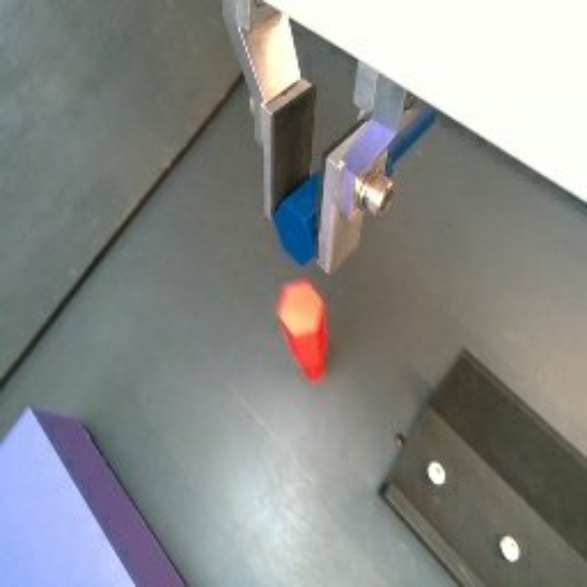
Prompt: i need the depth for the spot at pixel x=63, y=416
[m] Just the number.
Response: 0.264

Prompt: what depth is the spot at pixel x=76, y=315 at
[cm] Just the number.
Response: 31.5

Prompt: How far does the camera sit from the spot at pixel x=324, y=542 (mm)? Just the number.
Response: 240

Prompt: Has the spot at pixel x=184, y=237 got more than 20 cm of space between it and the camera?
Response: yes

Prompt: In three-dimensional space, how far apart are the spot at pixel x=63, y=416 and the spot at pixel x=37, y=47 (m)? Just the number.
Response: 0.214

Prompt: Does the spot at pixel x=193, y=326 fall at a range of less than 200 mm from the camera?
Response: no

